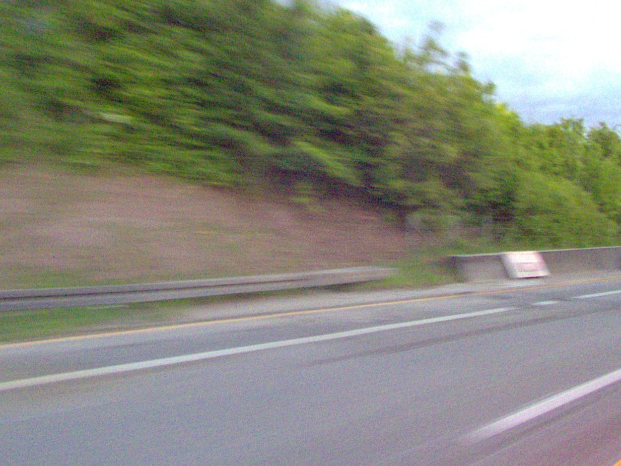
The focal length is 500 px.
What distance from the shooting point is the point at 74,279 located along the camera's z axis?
11723 mm

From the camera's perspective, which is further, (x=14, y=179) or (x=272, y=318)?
(x=14, y=179)

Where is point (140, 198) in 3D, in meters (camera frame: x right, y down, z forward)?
(-5.37, -1.05, 15.94)

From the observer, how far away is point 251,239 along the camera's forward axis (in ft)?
53.5

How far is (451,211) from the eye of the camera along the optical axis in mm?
23926

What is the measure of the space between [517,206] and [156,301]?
58.7ft

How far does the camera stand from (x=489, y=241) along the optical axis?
78.4 ft

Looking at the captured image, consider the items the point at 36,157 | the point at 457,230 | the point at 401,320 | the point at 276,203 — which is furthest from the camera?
the point at 457,230

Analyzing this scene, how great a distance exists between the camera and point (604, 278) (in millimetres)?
19907

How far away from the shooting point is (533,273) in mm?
18426

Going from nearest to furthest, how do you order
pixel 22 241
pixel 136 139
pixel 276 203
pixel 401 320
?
1. pixel 401 320
2. pixel 22 241
3. pixel 136 139
4. pixel 276 203

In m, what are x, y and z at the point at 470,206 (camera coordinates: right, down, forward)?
(7.95, -1.24, 24.69)

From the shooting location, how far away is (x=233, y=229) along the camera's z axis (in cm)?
1641

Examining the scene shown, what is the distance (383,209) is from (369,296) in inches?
425

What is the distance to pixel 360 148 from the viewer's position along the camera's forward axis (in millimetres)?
21663

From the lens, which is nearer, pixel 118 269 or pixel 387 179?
pixel 118 269

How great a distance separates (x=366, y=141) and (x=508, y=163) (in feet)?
21.6

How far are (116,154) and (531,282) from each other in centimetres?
1498

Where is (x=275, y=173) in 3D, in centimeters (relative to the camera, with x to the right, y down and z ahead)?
(-141, -235, 2043)

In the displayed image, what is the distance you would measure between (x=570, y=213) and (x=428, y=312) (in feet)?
58.9

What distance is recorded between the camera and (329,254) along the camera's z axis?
1742 centimetres

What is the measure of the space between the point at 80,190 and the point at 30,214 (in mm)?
2044

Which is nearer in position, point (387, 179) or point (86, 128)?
point (86, 128)
